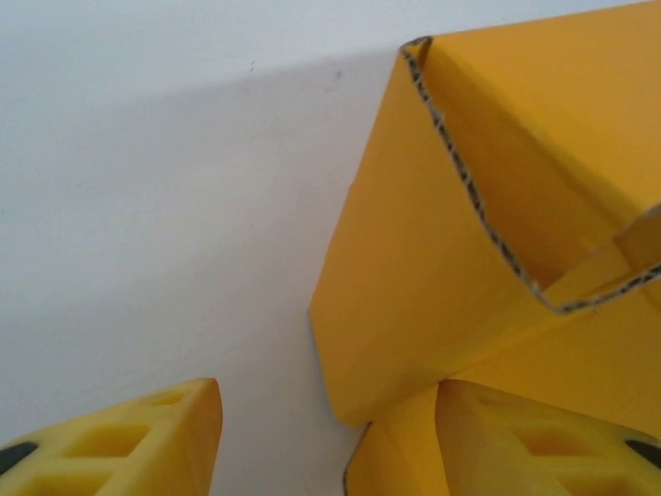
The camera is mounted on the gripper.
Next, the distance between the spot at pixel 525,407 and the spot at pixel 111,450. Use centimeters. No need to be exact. roughly 8 cm
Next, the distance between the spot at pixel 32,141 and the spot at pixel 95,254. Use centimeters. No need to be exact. roughly 5 cm
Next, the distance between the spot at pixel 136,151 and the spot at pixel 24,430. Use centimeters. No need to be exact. roughly 9 cm
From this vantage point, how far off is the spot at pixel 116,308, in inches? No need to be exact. roughly 5 in
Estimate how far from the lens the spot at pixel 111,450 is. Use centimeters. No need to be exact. roughly 7 cm
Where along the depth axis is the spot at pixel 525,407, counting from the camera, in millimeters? roughly 74 mm
